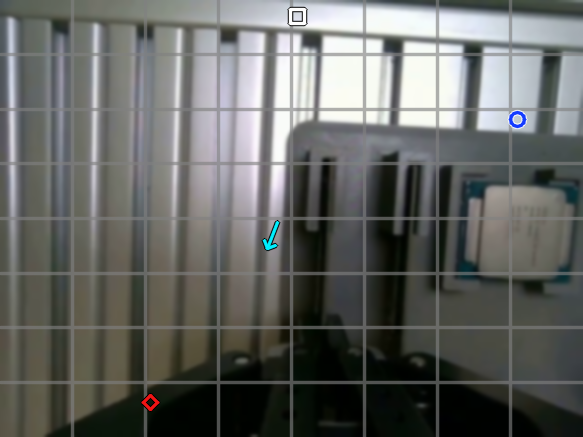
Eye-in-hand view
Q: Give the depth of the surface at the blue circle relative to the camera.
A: Roughly 17.6cm.
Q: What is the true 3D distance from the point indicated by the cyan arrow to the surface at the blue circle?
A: Roughly 13.9cm.
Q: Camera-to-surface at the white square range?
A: Roughly 17.1cm.
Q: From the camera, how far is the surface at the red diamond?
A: Roughly 8.1cm.
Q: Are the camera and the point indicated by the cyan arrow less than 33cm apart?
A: Yes.
